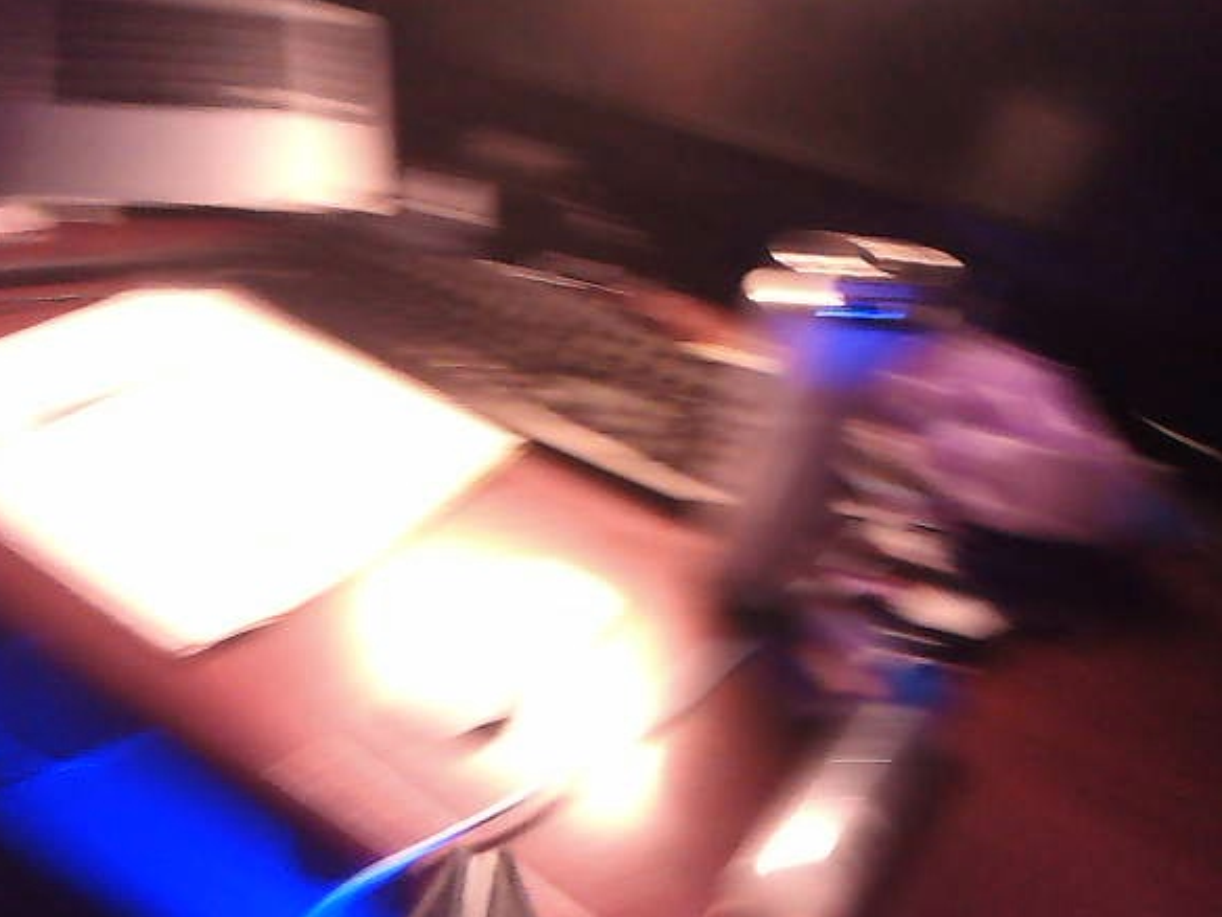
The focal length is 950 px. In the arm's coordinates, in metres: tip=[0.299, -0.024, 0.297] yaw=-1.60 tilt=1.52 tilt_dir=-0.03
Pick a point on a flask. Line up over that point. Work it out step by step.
Flask: pixel (808, 430)
Spot straight below the gripper: below the image
Error right in the image: about 0.131 m
Error up in the image: about 0.345 m
Image right, in the arm's axes = (cos(yaw), sin(yaw)) = (cos(-1.60), sin(-1.60)) = (-0.029, -1.000)
Image up, in the arm's axes = (-sin(yaw), cos(yaw)) = (1.000, -0.029)
Move = error right * image right + error up * image up = 0.131 * (-0.029, -1.000) + 0.345 * (1.000, -0.029) = (0.341, -0.141) m
Target = tip + move = (0.299, -0.024) + (0.341, -0.141) = (0.640, -0.165) m
Length of the move = sqrt(0.341^2 + (-0.141)^2) = 0.369 m
Lined up to begin with (within 0.02 m)? 0.369 >= 0.02, so no
